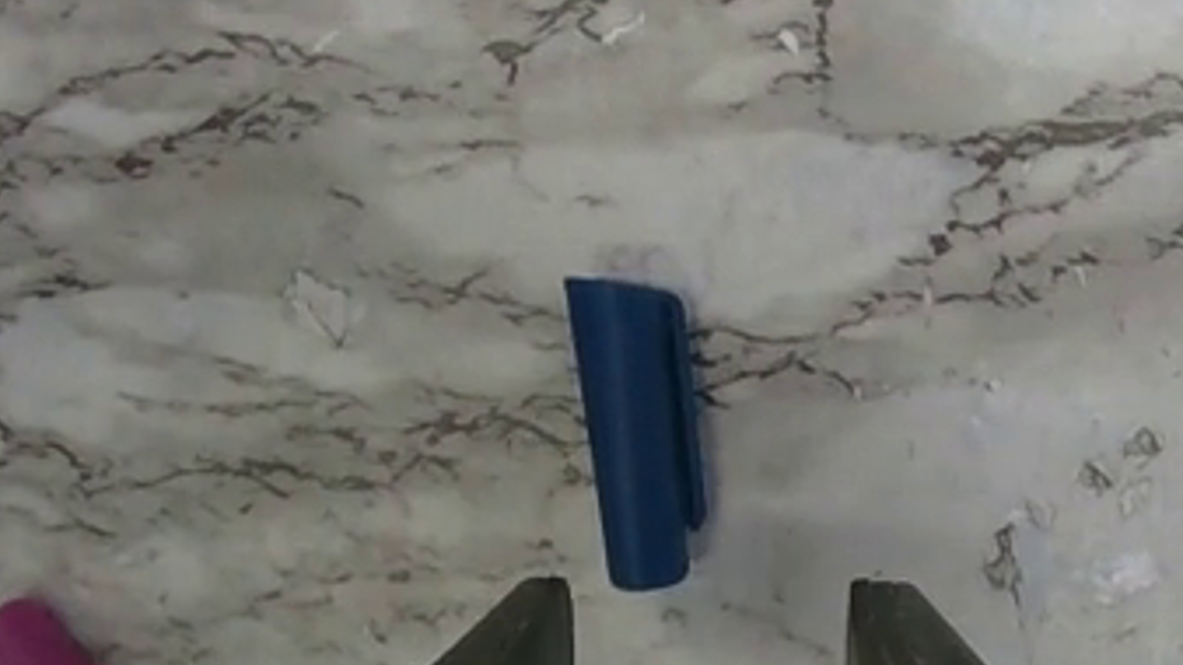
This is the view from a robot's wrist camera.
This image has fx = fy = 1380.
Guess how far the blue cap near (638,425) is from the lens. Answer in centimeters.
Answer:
Roughly 17.7 cm
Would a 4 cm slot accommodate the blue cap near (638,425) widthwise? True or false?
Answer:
True
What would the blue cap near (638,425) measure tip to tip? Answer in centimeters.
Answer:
Roughly 4.0 cm
